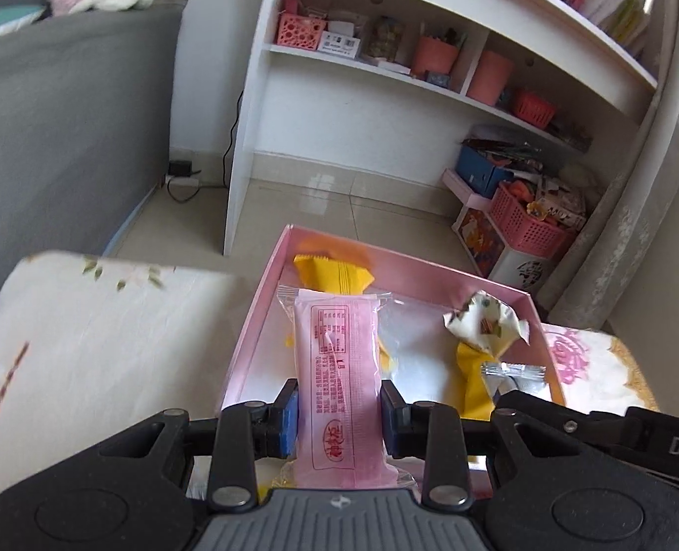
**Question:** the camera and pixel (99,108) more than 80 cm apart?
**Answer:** nope

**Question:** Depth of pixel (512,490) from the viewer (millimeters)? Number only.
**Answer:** 55

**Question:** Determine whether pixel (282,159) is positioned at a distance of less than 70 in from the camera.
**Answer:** yep

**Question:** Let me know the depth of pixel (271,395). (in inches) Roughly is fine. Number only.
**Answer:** 9

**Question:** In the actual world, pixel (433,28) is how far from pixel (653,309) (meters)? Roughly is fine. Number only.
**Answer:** 0.94

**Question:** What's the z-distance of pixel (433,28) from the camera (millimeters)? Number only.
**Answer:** 795

